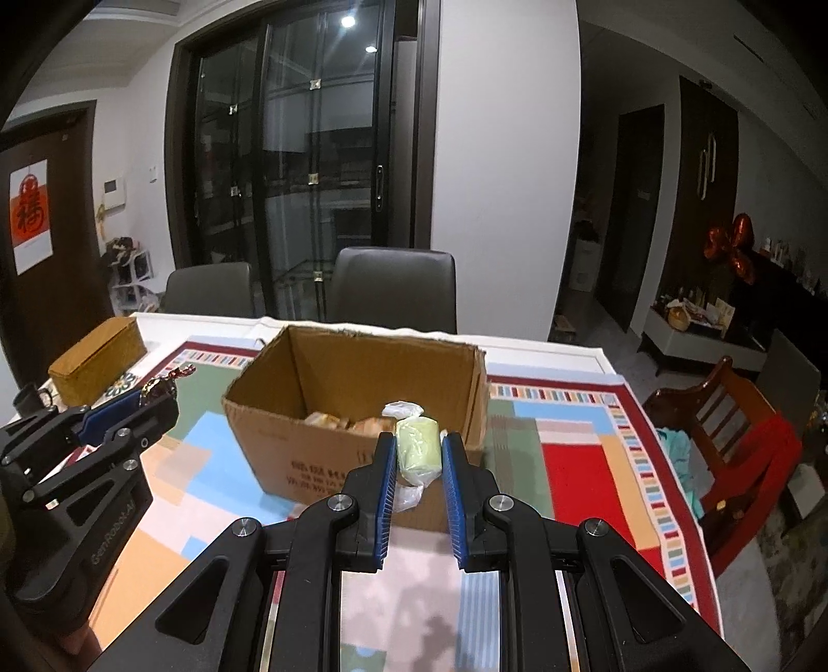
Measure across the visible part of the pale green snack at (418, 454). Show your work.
True span ≈ 2.7 cm
Endpoints: (416, 417), (421, 486)
Span in the image = √((421 - 416)² + (486 - 417)²) = 69 px
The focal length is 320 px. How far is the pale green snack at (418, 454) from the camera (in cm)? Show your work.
Distance = focal length × true span / span in the image = 320 × 2.7 / 69 = 12.5 cm
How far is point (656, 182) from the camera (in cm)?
174.4
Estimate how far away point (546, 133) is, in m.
0.962
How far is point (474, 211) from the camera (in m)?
1.190
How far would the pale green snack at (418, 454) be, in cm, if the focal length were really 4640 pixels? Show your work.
Distance = focal length × true span / span in the image = 4640 × 2.7 / 69 = 181.6 cm
